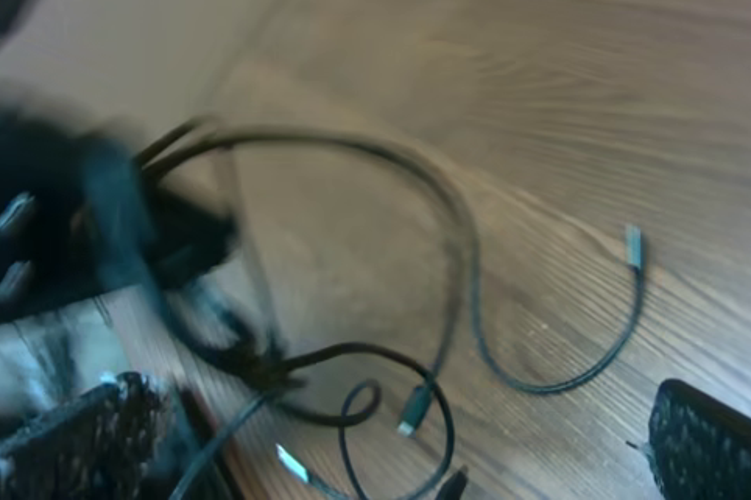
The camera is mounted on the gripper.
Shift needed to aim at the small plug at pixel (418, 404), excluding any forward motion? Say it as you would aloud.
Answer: Right zero centimetres and down twenty-three centimetres.
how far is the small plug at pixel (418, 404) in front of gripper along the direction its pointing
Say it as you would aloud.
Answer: Twenty-three centimetres.
